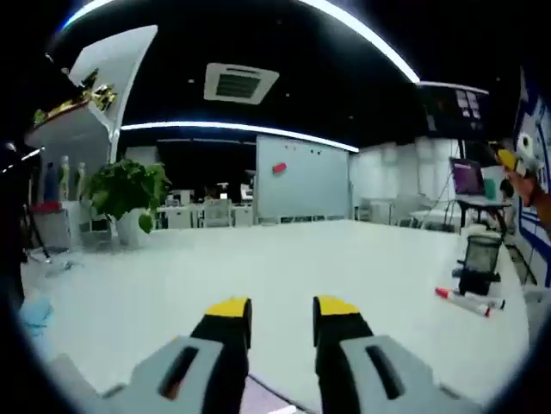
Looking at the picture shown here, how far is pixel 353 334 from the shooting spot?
0.209ft

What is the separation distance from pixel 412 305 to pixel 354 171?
21.331 feet

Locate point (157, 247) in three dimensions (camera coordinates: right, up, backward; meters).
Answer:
(-0.441, -0.131, -0.520)

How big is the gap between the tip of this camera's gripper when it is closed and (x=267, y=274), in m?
0.274

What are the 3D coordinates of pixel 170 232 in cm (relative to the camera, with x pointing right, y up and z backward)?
(-56.9, -11.4, -79.0)

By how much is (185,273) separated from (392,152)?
5948 mm

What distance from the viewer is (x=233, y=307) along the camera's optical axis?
9.2 cm

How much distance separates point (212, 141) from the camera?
5.259 meters

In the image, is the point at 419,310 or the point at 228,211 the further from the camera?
the point at 228,211

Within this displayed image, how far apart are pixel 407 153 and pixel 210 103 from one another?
5.180 metres

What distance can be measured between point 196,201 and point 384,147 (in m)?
6.179

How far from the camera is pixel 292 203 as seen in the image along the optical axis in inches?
56.66

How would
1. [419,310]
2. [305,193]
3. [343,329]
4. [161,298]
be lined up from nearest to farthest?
[343,329] → [419,310] → [161,298] → [305,193]

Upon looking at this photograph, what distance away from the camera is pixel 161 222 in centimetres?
281.2

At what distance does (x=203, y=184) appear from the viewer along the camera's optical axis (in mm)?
5299

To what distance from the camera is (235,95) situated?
2387 millimetres

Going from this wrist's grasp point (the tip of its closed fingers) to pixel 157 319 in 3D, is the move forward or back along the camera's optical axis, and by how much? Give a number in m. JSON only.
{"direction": "forward", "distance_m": 0.052}

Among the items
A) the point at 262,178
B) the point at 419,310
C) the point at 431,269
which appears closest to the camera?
the point at 419,310

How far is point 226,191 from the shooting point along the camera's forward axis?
5.537m

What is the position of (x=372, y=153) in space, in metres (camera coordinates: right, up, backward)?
(3.025, 1.875, -5.332)

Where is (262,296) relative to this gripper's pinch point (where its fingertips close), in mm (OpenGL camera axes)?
(-32, -98, -162)

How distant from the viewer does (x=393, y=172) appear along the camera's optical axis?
465.3cm

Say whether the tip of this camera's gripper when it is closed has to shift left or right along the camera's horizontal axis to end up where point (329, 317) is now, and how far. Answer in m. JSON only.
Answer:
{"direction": "right", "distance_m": 0.027}

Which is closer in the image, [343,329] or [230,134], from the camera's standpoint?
[343,329]

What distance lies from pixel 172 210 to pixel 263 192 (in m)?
2.100

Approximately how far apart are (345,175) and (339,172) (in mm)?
82

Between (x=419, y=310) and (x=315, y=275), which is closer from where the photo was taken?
(x=419, y=310)
